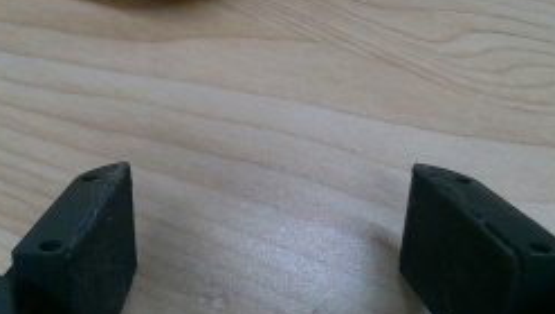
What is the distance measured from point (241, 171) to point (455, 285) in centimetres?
5.7

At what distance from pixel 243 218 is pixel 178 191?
0.055ft

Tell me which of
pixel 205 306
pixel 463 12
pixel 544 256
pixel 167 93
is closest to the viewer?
pixel 544 256

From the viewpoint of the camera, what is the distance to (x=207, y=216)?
0.361 ft

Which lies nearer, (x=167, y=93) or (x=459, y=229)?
(x=459, y=229)

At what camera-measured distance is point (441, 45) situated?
0.14 m

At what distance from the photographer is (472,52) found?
0.14 m

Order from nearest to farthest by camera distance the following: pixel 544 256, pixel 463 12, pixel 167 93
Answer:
1. pixel 544 256
2. pixel 167 93
3. pixel 463 12

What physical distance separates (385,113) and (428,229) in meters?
0.05

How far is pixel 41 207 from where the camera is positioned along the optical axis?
4.22 inches

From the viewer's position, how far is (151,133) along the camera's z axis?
121 millimetres

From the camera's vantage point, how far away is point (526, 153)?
0.417ft

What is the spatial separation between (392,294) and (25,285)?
74mm

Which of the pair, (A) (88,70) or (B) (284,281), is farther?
(A) (88,70)

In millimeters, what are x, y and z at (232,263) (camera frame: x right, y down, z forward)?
(-10, 23, 105)

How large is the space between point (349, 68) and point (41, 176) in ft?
0.28

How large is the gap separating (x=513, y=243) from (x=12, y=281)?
0.06 m

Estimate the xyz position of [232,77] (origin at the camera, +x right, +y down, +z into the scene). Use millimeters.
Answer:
(-12, -21, 133)

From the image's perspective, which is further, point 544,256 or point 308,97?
point 308,97

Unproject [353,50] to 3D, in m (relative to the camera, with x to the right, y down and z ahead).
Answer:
(0.021, -0.030, 0.141)

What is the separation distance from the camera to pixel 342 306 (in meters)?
0.10

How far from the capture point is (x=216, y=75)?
0.435 feet

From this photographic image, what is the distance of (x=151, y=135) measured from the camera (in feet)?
0.40
